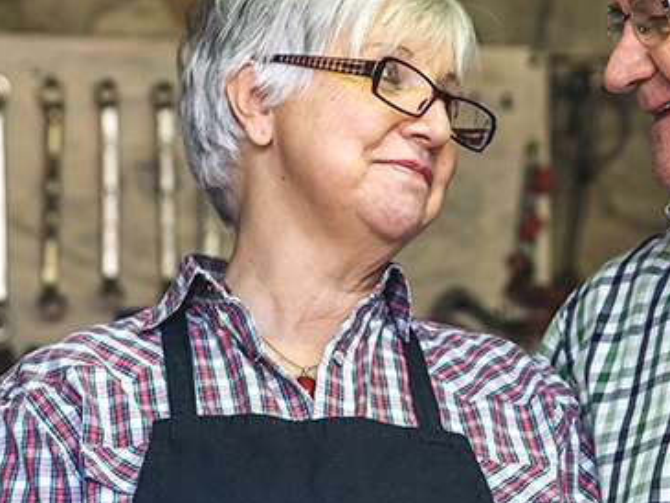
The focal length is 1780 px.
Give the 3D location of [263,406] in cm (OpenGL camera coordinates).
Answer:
(-8, -17, -192)

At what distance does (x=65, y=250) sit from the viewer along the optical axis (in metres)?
4.28

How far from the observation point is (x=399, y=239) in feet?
6.70

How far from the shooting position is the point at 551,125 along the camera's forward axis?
190 inches

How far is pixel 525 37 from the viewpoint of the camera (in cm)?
481

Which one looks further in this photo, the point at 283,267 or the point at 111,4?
the point at 111,4

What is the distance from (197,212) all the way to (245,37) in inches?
90.3

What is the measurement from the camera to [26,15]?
4.49m

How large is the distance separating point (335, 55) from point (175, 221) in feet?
7.68

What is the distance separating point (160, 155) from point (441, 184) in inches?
90.3

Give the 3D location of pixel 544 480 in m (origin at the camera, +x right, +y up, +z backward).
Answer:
(0.23, -0.26, -1.99)

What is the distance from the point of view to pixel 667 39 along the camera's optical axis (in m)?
2.06

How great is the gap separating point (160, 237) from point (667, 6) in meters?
2.40

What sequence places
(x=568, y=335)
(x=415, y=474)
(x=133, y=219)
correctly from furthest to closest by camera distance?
(x=133, y=219), (x=568, y=335), (x=415, y=474)

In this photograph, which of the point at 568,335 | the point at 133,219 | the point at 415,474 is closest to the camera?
the point at 415,474

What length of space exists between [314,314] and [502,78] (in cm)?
256

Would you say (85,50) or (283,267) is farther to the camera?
(85,50)

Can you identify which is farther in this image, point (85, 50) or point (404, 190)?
point (85, 50)

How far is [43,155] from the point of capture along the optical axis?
4302mm

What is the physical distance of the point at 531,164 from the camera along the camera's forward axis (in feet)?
14.7

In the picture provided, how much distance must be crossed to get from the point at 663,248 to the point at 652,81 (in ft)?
0.84

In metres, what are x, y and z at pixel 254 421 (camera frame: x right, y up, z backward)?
(-0.08, -0.18, -1.87)

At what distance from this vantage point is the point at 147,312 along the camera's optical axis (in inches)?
81.3
